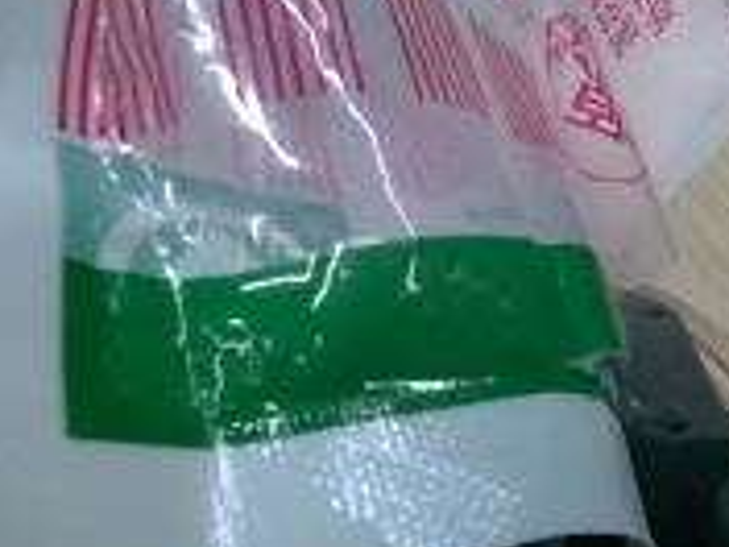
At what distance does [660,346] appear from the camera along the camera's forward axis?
0.101 metres

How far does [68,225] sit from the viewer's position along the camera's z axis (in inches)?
3.32

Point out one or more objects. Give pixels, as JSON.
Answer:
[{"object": "green band", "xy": [337, 341]}]

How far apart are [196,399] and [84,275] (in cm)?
1.5

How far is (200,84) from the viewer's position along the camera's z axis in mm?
88

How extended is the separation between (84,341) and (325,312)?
2.1cm

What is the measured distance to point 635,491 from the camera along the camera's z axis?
7.8 cm

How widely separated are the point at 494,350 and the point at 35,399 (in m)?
0.040

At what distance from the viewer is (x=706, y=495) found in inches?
3.11

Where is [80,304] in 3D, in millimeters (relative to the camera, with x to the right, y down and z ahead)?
(-24, 3, 83)

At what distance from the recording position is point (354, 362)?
0.081 metres

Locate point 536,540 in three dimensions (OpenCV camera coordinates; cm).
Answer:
(1.4, 2.2, 7.3)

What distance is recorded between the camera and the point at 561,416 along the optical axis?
79mm

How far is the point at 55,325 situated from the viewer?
0.082 metres
